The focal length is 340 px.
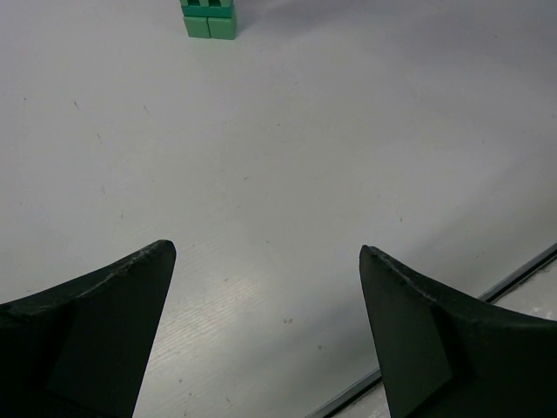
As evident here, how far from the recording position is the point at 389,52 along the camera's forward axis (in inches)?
17.33

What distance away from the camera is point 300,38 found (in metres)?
0.444

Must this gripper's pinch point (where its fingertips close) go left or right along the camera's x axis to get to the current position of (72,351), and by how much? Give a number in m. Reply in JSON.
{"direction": "left", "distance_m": 0.042}

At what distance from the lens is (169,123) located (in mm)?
405

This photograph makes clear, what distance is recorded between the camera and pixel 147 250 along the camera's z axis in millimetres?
129

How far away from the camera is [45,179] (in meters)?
0.382

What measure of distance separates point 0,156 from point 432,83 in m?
0.525

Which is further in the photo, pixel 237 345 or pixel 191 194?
pixel 191 194

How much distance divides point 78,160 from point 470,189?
45.0 centimetres

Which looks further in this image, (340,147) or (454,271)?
(340,147)

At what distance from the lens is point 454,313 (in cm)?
7.3

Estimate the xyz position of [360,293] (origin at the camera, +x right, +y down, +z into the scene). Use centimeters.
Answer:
(8.5, 8.4, 35.3)

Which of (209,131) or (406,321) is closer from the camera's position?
(406,321)

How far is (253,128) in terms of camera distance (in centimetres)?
40.5

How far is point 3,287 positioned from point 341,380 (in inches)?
13.97

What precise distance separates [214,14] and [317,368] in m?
0.416

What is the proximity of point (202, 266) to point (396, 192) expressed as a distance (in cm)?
22.9

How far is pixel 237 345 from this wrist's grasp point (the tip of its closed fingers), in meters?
0.222

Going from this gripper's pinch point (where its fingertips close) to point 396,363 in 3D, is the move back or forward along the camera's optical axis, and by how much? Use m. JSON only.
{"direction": "back", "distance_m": 0.048}

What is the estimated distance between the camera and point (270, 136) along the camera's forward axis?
40.3cm

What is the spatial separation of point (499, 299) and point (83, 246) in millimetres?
440

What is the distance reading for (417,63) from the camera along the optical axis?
0.436 meters

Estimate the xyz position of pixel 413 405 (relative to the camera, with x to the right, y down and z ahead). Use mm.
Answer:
(36, 51, 89)

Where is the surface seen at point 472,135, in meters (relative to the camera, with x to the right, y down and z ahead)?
(0.233, -0.093, 0.409)

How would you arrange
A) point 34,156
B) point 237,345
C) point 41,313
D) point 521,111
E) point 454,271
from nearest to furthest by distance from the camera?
point 41,313, point 237,345, point 454,271, point 34,156, point 521,111

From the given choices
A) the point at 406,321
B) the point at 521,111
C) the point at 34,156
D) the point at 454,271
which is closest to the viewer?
the point at 406,321

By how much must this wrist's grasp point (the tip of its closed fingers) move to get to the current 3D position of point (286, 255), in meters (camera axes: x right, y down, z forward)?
(0.015, 0.029, 0.214)
